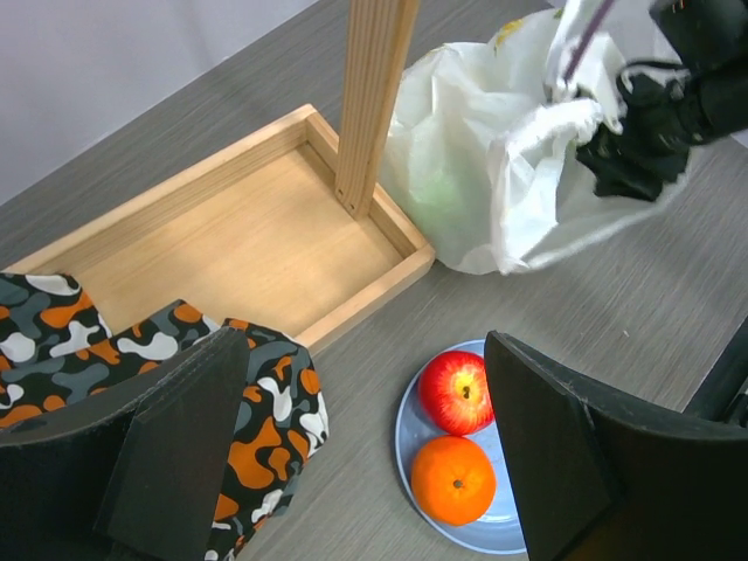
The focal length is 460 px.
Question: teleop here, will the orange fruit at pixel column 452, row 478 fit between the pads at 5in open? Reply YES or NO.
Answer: YES.

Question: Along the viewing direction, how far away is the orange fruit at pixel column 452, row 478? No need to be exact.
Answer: 39cm.

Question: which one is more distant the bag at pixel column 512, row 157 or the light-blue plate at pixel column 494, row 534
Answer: The light-blue plate.

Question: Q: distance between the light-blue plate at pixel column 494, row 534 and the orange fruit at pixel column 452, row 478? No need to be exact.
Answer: 10cm.

